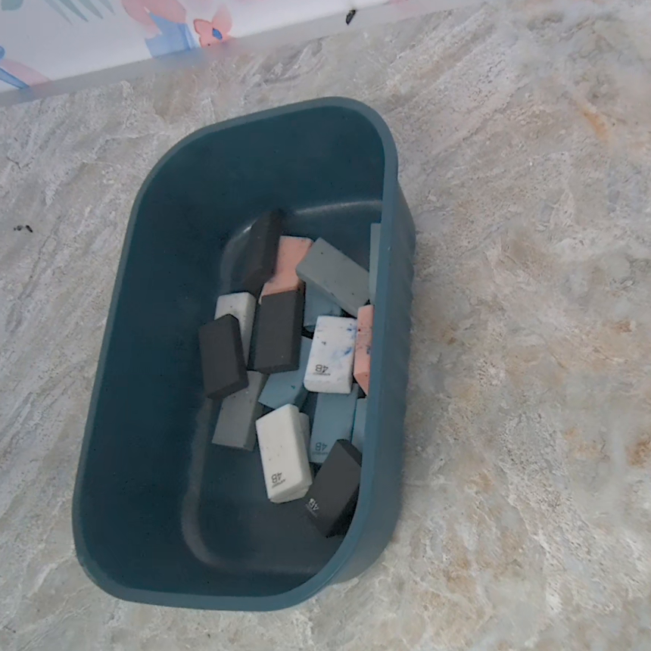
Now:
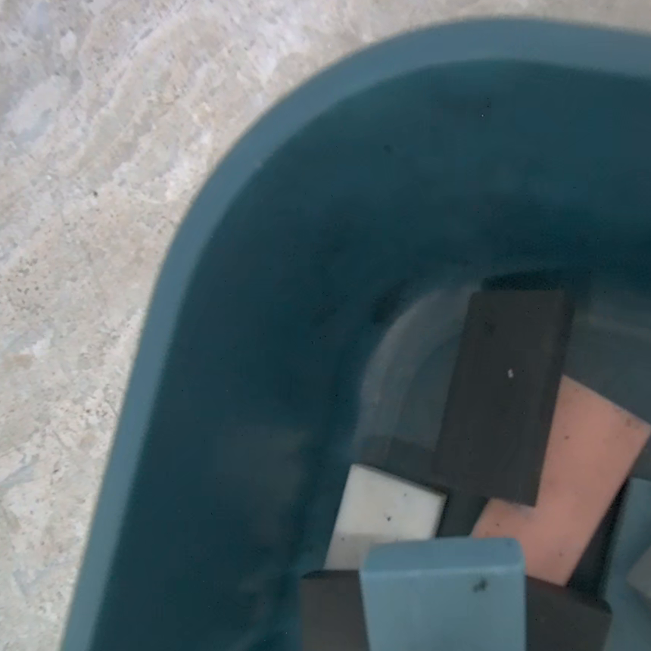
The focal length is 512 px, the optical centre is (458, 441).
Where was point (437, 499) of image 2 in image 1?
[246, 294]
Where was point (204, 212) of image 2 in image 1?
[142, 192]
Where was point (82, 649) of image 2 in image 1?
[116, 302]
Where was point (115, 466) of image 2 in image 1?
[123, 255]
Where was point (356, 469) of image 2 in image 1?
[219, 297]
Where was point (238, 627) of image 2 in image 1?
[175, 344]
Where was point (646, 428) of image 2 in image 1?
[308, 240]
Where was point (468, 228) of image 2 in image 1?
[234, 197]
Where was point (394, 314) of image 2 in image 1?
[226, 242]
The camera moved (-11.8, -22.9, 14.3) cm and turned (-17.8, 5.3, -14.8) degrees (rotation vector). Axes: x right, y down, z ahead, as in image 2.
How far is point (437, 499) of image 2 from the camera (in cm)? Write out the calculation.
Match in image 1: (246, 294)
Lens distortion: small, but non-square pixels can throw off triangulation
Estimated depth ~ 12.5 cm
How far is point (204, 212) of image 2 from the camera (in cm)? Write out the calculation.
Match in image 1: (142, 192)
Lens distortion: small, but non-square pixels can throw off triangulation
Estimated depth ~ 7.7 cm
